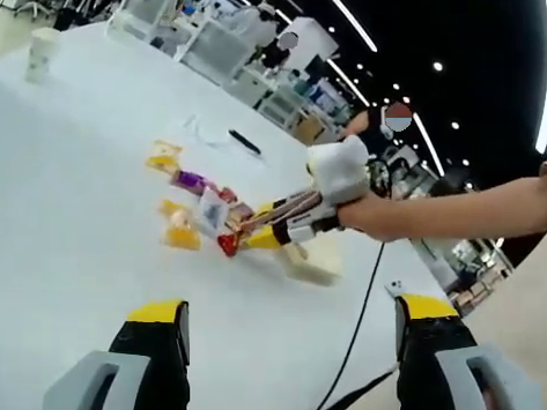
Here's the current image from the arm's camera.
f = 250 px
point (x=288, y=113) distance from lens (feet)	11
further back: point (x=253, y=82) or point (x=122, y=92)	point (x=253, y=82)
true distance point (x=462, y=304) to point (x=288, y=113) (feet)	18
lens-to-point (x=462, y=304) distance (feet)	13
